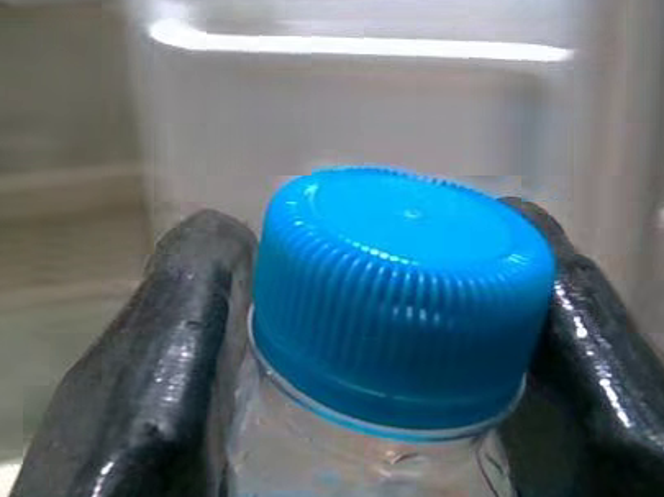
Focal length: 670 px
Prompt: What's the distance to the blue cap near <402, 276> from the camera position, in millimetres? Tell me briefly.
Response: In this image, the depth of the blue cap near <402, 276> is roughly 61 millimeters.

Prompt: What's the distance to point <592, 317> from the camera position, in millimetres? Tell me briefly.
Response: In this image, the depth of point <592, 317> is roughly 70 millimeters.

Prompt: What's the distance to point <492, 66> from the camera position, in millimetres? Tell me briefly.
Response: In this image, the depth of point <492, 66> is roughly 393 millimeters.

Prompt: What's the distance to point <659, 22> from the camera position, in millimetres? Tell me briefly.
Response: In this image, the depth of point <659, 22> is roughly 343 millimeters.

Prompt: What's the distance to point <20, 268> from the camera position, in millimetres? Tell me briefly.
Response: In this image, the depth of point <20, 268> is roughly 904 millimeters.

